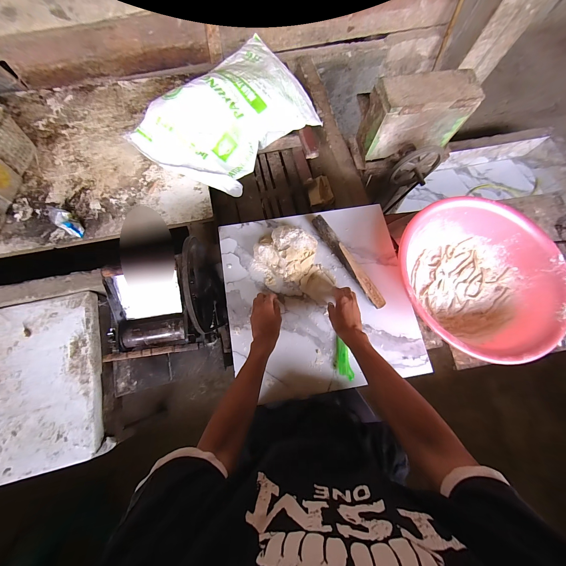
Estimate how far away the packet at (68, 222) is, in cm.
89.7
